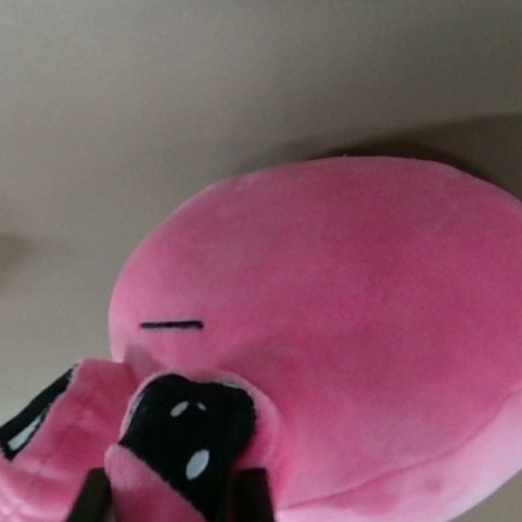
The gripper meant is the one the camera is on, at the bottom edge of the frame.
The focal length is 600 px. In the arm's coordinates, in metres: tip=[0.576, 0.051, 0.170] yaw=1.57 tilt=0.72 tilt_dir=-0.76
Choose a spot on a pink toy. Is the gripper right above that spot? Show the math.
Pink toy: pixel (361, 328)
Where the gripper would land: (377, 224)
Offset right in the image ≈ 0.027 m, after correcting for the viewing angle (in raw pixels, the point is left of the landing spot)
Offset up in the image ≈ 0.028 m, after correcting for the viewing angle (in raw pixels, the point is below the landing spot)
Image right, in the arm's axes = (cos(yaw), sin(yaw)) = (cos(1.57), sin(1.57)) = (0.001, 1.000)
Image up, in the arm's axes = (-sin(yaw), cos(yaw)) = (-1.000, 0.001)
Move = offset right · image right + offset up · image up = 0.027 · (0.001, 1.000) + 0.028 · (-1.000, 0.001) = (-0.028, 0.027) m
Goal = tip + move = (0.576, 0.051) + (-0.028, 0.027) = (0.548, 0.078) m
Distance to move = √((-0.028)² + 0.027²) = 0.039 m
Lined up (within 0.02 m)? 0.039 ≥ 0.02, so no
